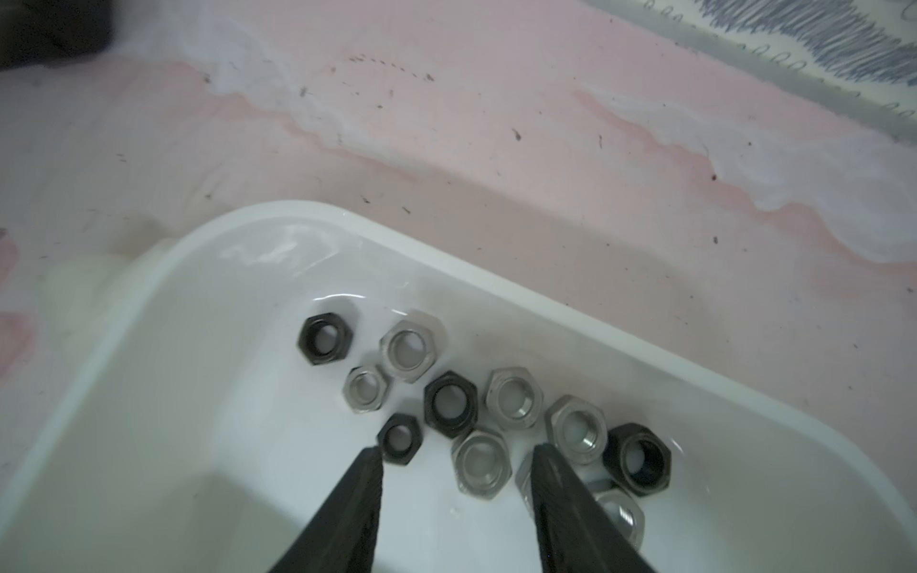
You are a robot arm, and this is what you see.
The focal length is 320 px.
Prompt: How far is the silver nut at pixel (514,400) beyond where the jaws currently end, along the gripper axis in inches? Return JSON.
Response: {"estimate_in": 2.0}

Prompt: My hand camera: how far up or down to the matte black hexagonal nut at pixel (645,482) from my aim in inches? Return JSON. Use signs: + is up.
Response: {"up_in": -1.8}

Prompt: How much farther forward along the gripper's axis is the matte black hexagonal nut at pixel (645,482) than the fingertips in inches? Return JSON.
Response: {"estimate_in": 1.0}

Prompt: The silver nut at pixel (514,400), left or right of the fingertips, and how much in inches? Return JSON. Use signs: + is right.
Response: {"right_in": 1.1}

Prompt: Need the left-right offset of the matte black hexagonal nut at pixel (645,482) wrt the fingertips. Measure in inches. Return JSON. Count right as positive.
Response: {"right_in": 3.2}

